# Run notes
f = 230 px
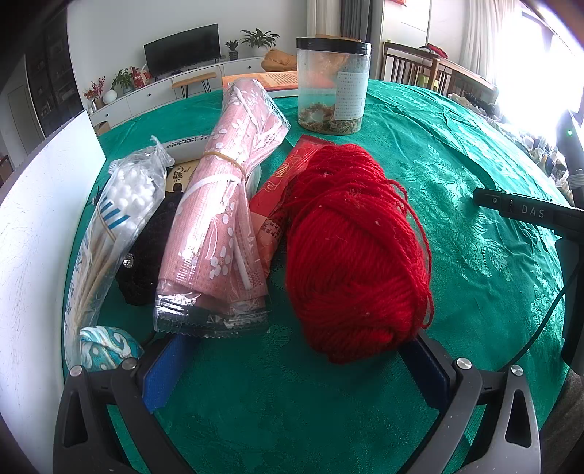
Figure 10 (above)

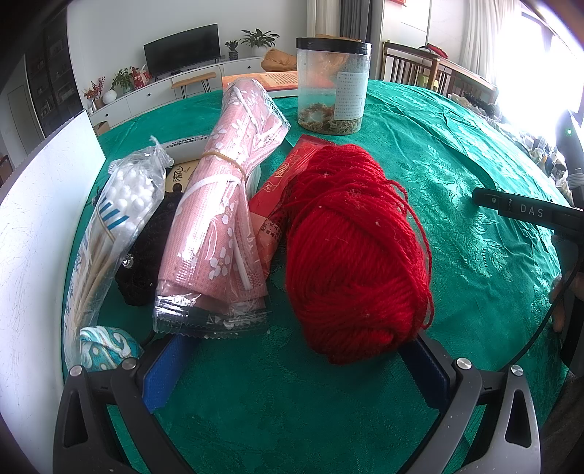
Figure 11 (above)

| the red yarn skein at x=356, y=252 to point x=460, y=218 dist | 15 cm. |
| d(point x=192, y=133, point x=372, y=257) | 29 cm. |
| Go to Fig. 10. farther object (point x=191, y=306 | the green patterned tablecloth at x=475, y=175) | The green patterned tablecloth at x=475, y=175. |
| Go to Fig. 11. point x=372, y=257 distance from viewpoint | 7 cm. |
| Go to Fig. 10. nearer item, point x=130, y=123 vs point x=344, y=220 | Point x=344, y=220. |
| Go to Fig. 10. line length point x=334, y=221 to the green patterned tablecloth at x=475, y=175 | 25 cm. |
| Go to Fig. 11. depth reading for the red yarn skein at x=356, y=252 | 7 cm. |
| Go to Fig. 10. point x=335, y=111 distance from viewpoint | 21 cm. |
